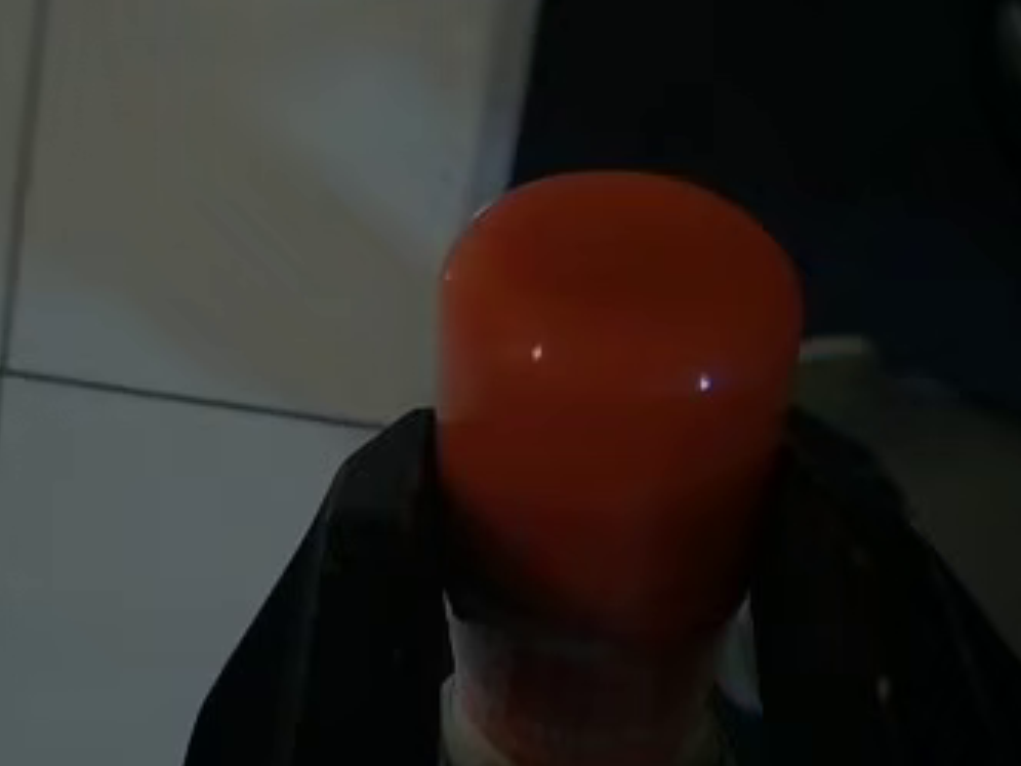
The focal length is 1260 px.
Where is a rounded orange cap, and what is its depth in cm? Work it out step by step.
Position in the image: (622, 315)
Endpoints: (559, 621), (648, 175)
Size in the image = √((648 - 559)² + (621 - 175)²) = 455 px
True size ≈ 3.3 cm
Distance = focal length · true size / size in the image = 1260 · 3.3 / 455 = 9.1 cm
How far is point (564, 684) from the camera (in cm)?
9.6
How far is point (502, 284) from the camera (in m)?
0.09
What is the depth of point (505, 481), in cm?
8.7
